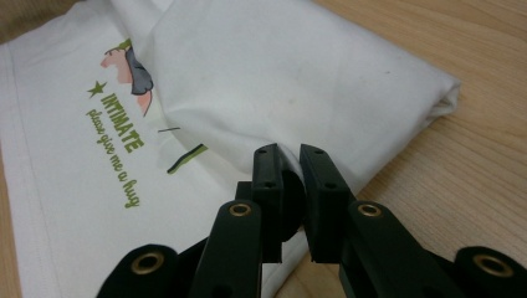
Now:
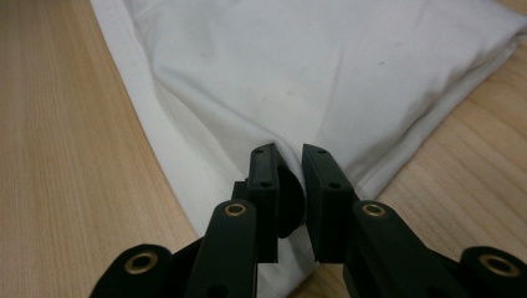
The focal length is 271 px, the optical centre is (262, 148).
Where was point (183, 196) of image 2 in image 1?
out of view
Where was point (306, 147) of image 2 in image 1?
on the gripper
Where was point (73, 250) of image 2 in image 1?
out of view
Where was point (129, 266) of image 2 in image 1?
on the gripper
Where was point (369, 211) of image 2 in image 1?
on the gripper
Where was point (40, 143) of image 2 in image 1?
out of view
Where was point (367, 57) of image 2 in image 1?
[211, 200]
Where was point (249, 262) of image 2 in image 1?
on the gripper
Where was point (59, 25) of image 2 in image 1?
out of view
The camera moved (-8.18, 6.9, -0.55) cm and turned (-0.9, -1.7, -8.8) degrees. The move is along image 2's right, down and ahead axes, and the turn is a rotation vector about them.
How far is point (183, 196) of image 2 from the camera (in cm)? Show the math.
Match in image 1: out of view, so can't triangulate
Depth ~ 11.7 cm
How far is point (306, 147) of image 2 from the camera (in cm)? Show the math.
Match in image 1: it moves with the camera, so can't triangulate
Depth ~ 9.7 cm
